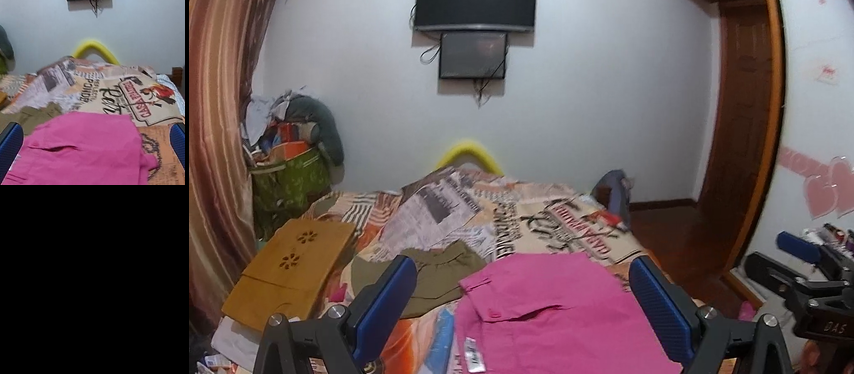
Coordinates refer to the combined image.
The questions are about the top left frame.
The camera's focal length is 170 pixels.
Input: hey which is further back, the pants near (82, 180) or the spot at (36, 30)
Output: spot at (36, 30)
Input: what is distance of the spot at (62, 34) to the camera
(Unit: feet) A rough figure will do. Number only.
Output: 5
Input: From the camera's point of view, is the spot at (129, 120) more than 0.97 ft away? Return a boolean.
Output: true
